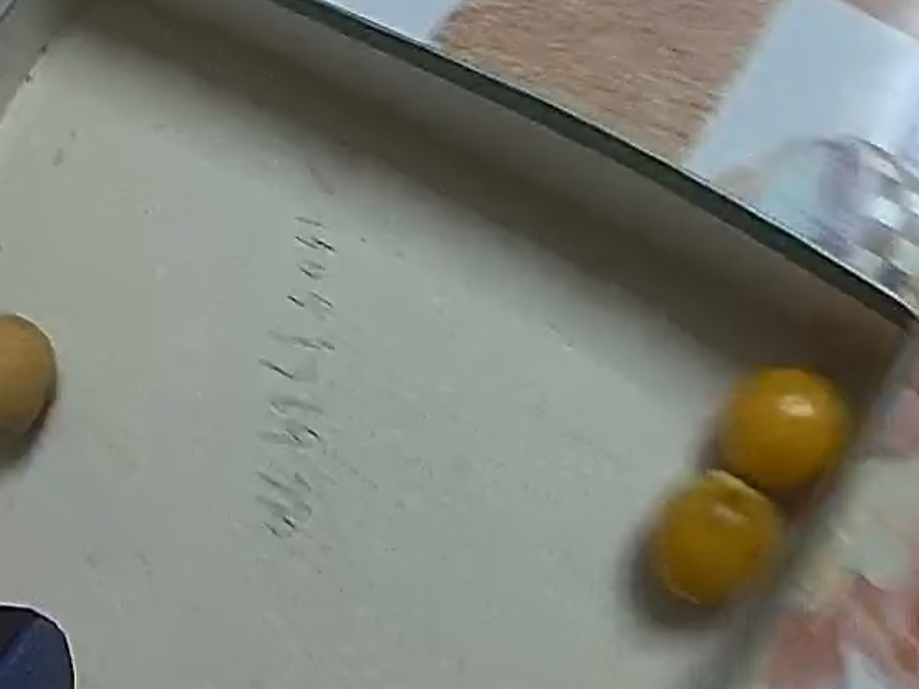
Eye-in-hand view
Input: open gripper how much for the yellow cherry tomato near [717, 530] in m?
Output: Just about 0.019 m.
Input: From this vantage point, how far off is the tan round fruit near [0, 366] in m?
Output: The camera is 0.185 m from the tan round fruit near [0, 366].
